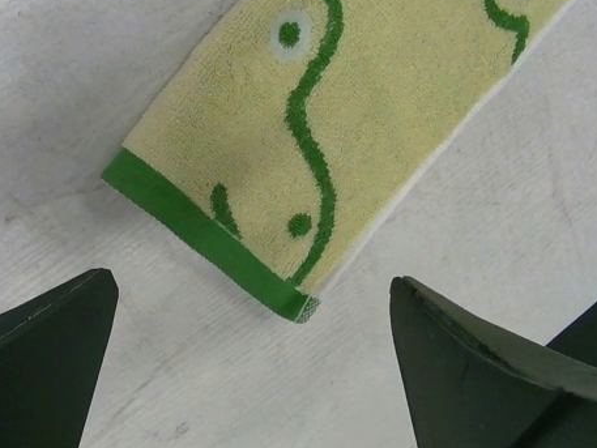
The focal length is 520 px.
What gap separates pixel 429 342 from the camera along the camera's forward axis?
4.55 inches

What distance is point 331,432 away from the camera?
0.292 meters

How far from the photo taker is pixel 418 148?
0.828 feet

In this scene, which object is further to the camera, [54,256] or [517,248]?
[517,248]

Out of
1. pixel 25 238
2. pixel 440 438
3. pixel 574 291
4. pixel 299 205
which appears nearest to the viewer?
pixel 440 438

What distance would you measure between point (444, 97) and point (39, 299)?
0.651 feet

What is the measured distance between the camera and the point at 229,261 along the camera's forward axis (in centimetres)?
22.3

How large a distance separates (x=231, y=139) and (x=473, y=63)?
12.0cm

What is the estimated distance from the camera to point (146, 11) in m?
0.181

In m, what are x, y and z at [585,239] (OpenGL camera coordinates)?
(0.184, -0.010, -0.339)

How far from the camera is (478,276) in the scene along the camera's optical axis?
0.305 metres

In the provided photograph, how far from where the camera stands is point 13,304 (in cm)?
19.2

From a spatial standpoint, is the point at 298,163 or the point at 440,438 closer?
the point at 440,438

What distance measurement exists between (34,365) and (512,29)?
244 mm

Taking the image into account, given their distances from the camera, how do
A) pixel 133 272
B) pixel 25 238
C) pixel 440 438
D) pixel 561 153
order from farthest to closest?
pixel 561 153
pixel 133 272
pixel 25 238
pixel 440 438

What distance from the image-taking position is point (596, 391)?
70mm

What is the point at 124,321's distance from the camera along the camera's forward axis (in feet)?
0.704

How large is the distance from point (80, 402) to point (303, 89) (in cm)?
14.8

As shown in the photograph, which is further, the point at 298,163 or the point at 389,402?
the point at 389,402

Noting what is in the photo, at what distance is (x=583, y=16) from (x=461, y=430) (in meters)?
0.261

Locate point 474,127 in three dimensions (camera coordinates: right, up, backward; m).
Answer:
(0.090, 0.049, -0.268)

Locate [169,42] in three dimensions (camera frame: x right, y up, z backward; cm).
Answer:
(-4.8, 6.7, -18.8)

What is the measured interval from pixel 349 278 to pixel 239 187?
0.080m
